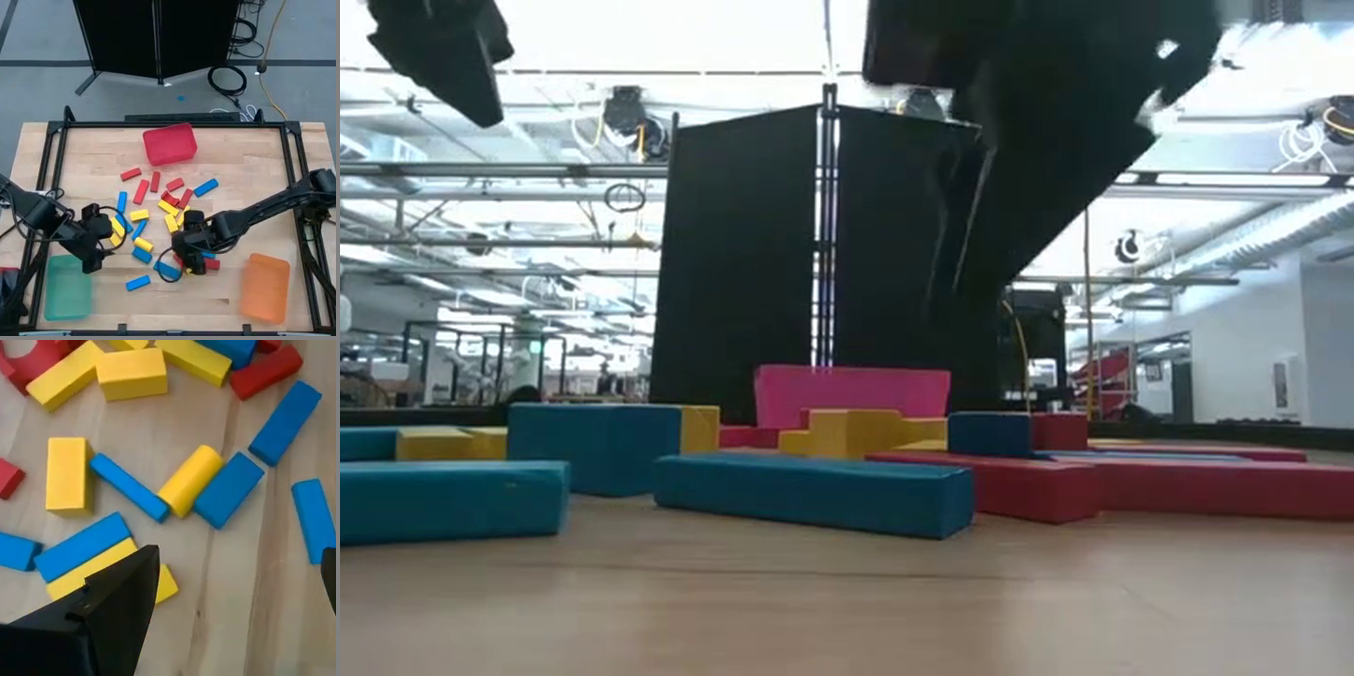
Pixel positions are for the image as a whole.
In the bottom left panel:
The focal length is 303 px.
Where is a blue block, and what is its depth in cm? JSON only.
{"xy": [313, 519], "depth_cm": 27.3}
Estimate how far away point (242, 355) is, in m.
0.288
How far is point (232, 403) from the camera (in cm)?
30.5
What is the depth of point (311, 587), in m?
0.275
